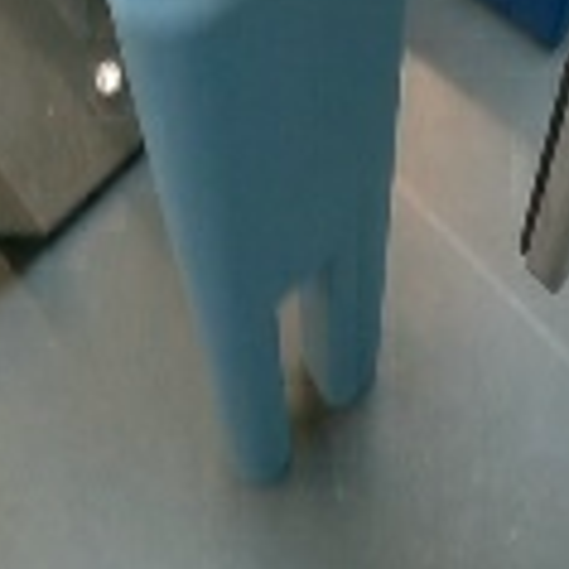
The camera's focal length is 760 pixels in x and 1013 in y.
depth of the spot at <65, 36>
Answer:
Around 0.296 metres.
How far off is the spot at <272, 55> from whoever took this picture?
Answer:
About 0.119 metres from the camera.
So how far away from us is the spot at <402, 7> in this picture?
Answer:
That's 0.135 metres.
